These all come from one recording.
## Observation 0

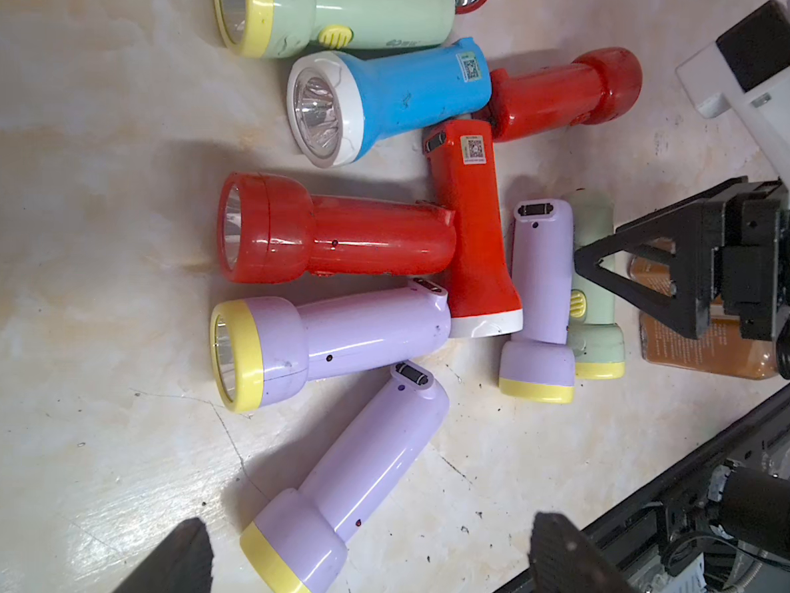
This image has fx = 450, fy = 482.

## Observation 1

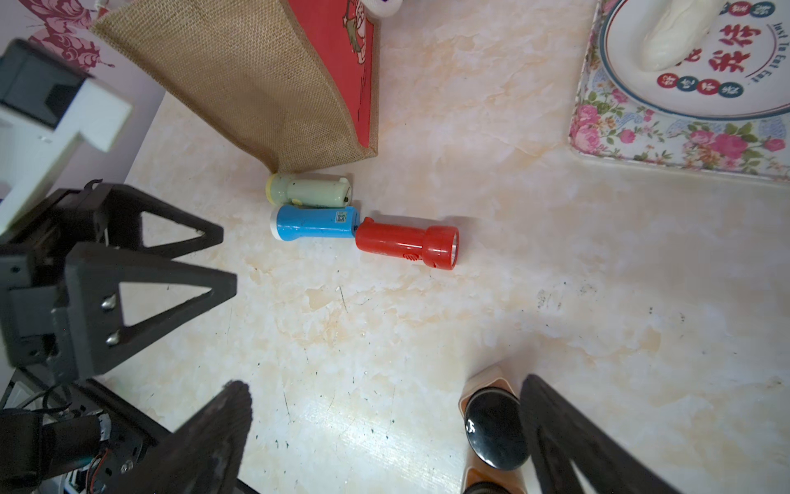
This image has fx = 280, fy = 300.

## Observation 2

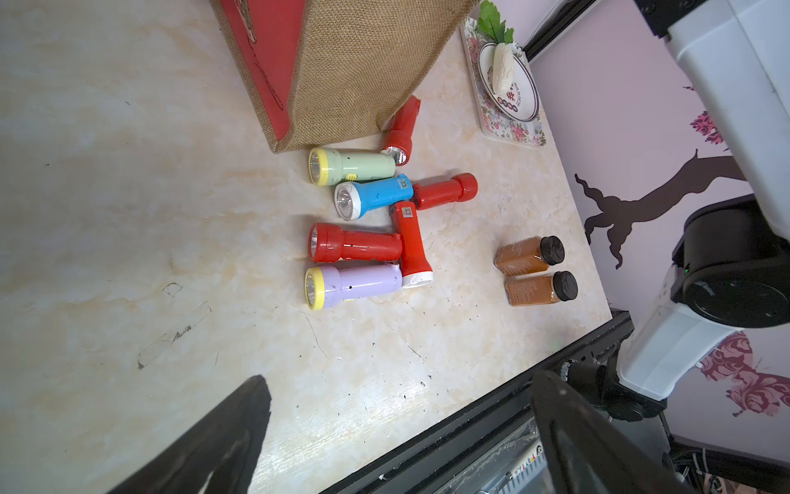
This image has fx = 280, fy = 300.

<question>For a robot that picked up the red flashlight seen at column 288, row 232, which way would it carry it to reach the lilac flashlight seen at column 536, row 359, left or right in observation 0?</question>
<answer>Right.</answer>
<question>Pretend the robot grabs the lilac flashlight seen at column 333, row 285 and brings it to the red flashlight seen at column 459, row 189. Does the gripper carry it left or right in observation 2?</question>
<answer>Right.</answer>
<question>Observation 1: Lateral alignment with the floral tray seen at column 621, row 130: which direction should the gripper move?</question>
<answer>Right.</answer>
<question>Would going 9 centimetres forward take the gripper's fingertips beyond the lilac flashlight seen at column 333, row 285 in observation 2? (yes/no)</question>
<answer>No.</answer>
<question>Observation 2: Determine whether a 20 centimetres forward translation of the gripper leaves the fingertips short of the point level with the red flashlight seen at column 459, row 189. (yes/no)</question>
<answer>Yes.</answer>
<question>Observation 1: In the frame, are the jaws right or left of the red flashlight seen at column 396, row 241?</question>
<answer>Left.</answer>
